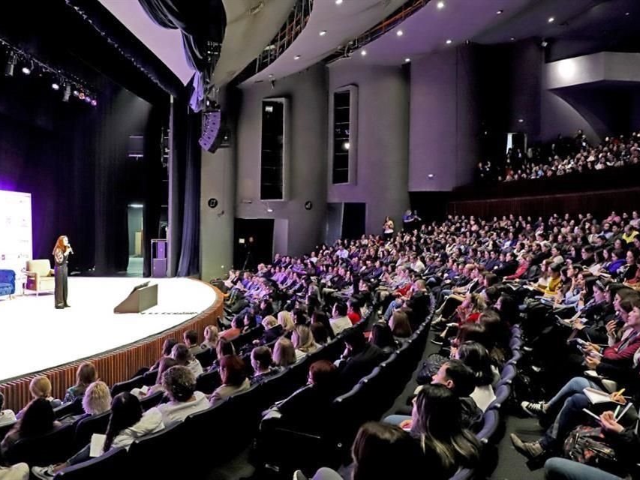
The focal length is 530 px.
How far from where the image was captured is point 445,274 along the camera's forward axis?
9.09m

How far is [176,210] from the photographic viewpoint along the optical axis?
49.5 ft

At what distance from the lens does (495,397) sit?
2775 mm

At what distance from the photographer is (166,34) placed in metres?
8.20

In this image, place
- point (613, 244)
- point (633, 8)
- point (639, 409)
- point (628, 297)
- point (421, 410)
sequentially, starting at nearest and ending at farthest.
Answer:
point (421, 410) < point (639, 409) < point (628, 297) < point (613, 244) < point (633, 8)

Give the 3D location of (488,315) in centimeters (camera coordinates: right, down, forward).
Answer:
(118, 53, 371)

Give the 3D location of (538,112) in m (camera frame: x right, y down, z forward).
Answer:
(6.69, -3.90, 16.12)

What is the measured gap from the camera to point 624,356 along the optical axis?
3151 mm

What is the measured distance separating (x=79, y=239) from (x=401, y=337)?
11651mm

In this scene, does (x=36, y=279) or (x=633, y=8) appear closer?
(x=36, y=279)

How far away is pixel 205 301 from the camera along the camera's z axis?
900 centimetres

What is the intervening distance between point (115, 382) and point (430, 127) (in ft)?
43.1

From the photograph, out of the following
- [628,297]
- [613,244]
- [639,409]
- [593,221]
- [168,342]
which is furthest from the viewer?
[593,221]

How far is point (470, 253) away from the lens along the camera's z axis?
10.4 metres

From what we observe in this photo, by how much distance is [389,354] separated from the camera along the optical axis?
12.5ft

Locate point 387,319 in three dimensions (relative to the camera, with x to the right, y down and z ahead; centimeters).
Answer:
(80, 95, 628)

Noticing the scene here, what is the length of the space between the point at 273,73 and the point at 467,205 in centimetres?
690

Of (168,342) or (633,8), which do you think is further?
(633,8)

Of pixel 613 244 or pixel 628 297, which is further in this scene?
pixel 613 244

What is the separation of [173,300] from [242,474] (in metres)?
6.61

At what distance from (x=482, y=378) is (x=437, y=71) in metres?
14.4

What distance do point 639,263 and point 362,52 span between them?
11.7 m

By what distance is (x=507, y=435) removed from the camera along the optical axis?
11.0ft
